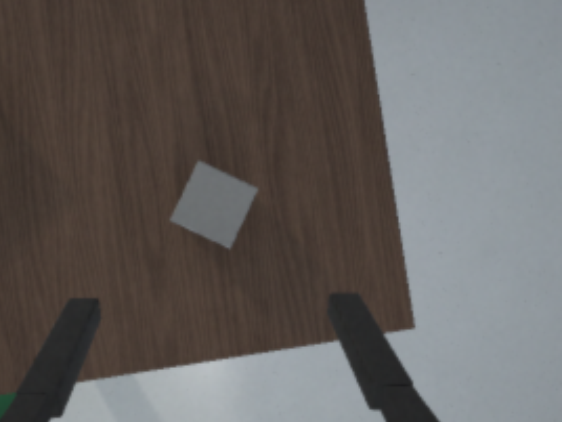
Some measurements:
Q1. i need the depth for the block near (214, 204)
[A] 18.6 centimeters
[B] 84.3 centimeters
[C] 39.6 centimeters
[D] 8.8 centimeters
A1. A

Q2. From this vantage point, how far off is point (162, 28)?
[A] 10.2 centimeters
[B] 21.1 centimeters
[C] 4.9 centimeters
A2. B

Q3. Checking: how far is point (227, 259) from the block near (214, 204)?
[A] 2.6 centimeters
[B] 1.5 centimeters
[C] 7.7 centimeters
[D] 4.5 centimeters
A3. D

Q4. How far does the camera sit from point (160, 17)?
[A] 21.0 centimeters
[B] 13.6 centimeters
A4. A

